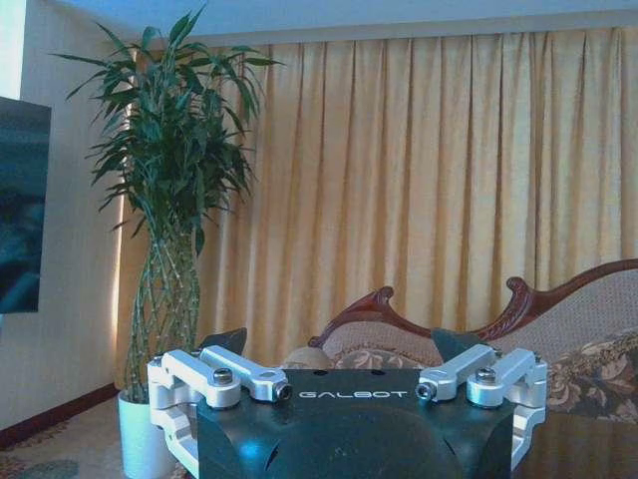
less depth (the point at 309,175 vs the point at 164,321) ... The point at 164,321
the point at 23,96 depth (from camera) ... 6.3 feet
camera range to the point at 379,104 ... 7.7 feet
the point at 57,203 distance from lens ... 7.0 feet
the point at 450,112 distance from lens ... 7.5 feet
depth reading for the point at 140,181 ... 5.7 feet
